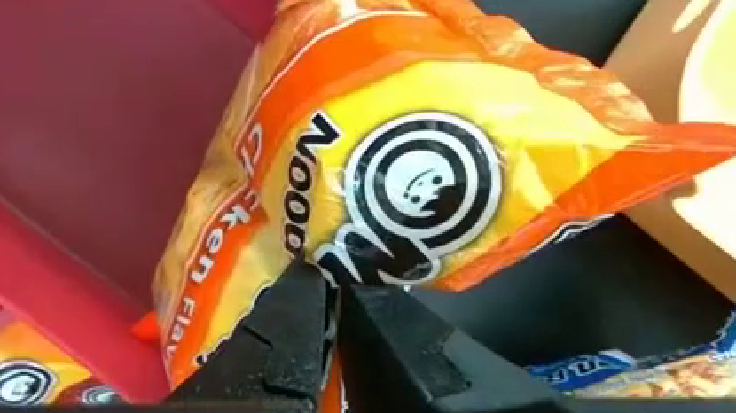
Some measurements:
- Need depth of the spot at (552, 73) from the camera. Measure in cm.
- Measured from the camera, the spot at (552, 73) is 11.1 centimetres away.
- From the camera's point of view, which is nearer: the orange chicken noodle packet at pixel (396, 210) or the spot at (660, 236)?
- Between the orange chicken noodle packet at pixel (396, 210) and the spot at (660, 236), the one closer to the camera is the orange chicken noodle packet at pixel (396, 210).
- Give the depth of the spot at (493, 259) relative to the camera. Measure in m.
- Seen from the camera, the spot at (493, 259) lies at a depth of 0.101 metres.
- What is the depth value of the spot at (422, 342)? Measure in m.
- In this image, the depth of the spot at (422, 342) is roughly 0.074 metres.
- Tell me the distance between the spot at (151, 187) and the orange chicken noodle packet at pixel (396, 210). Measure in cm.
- The orange chicken noodle packet at pixel (396, 210) lies at a distance from the spot at (151, 187) of about 14.7 centimetres.
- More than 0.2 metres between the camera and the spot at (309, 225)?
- no
